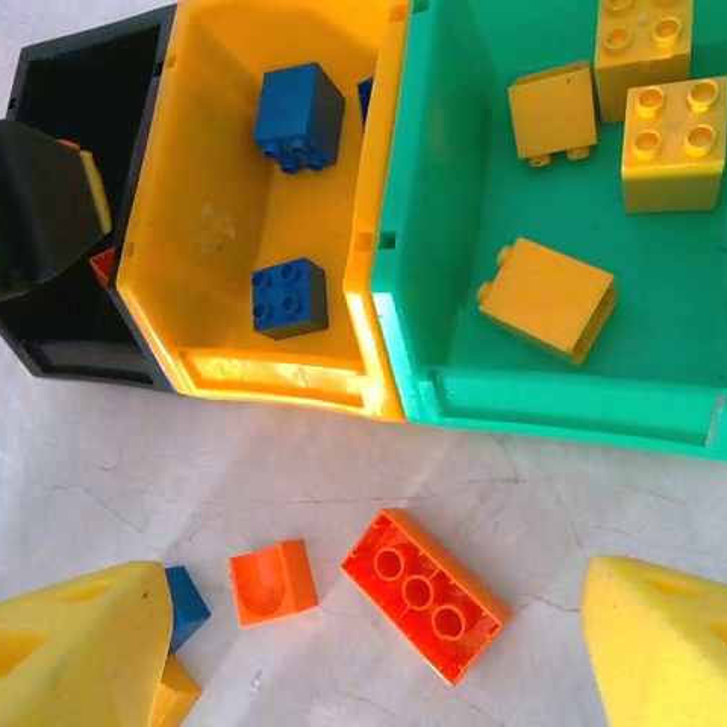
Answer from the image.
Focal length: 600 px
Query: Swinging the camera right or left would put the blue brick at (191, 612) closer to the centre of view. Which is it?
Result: left
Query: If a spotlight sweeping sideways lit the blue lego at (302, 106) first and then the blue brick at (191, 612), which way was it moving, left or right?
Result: left
